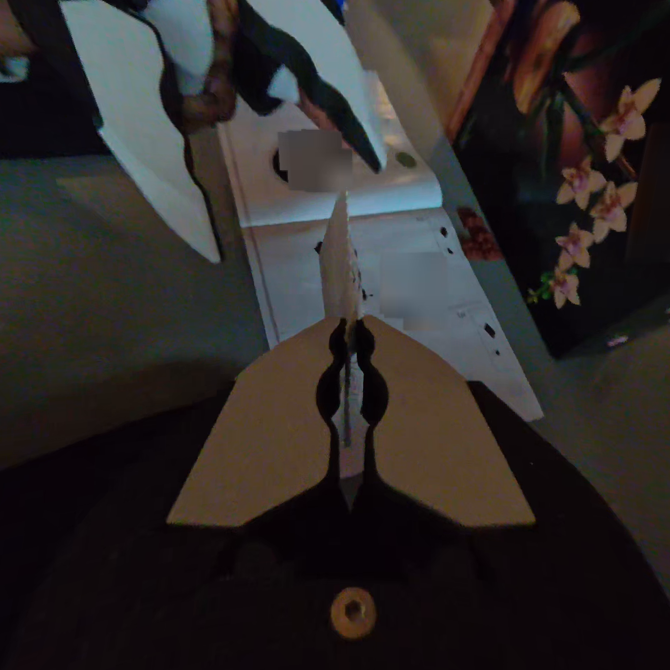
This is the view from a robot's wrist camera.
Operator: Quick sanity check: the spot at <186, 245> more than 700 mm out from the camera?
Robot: no
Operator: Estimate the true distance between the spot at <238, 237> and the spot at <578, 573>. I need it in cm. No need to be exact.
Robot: 29
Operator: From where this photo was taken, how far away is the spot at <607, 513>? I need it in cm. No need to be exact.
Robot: 6
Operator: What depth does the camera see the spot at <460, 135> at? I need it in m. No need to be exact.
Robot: 0.36
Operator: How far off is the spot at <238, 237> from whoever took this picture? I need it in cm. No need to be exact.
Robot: 29
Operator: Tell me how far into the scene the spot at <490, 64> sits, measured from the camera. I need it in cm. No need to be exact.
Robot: 31
